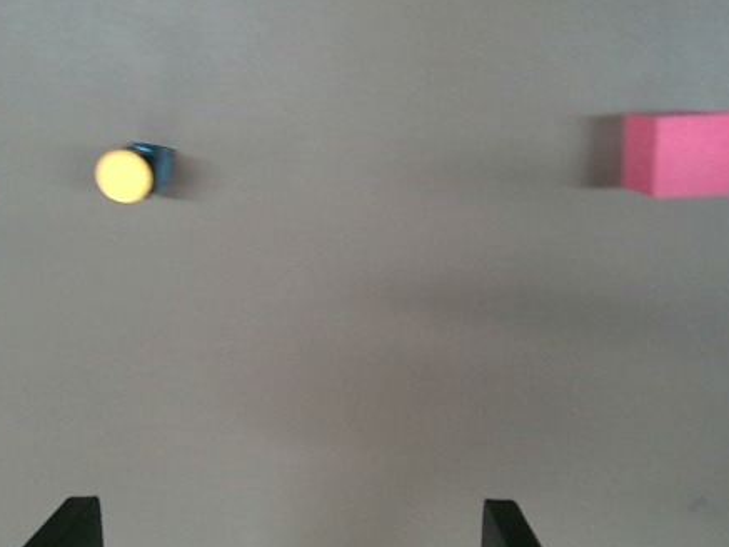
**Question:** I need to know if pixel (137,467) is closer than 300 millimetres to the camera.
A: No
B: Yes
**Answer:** A

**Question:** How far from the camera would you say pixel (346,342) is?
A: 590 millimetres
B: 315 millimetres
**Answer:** A

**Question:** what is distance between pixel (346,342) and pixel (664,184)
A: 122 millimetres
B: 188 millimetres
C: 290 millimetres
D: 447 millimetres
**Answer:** C

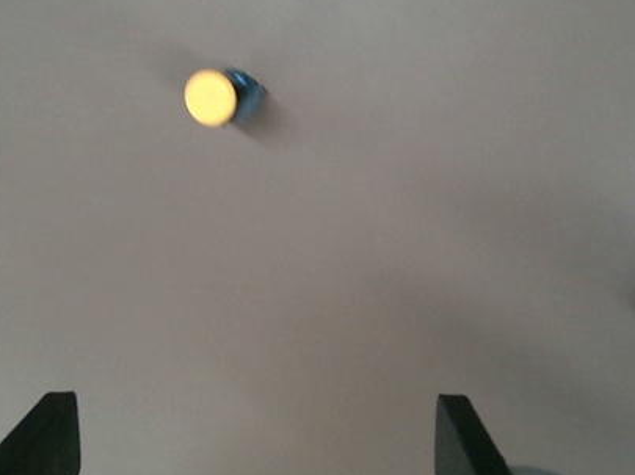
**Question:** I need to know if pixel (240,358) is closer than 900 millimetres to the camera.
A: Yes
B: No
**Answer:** A

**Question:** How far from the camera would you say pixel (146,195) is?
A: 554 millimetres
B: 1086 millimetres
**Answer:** A

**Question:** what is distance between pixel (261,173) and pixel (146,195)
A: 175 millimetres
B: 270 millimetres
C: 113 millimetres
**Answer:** C

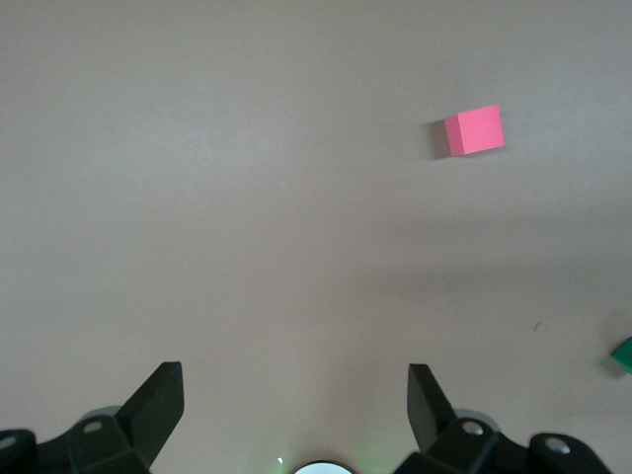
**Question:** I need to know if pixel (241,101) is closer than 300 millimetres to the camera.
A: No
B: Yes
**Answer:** A

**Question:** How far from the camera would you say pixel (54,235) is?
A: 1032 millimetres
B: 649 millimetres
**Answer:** B

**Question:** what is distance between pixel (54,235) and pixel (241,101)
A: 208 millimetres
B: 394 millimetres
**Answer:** B

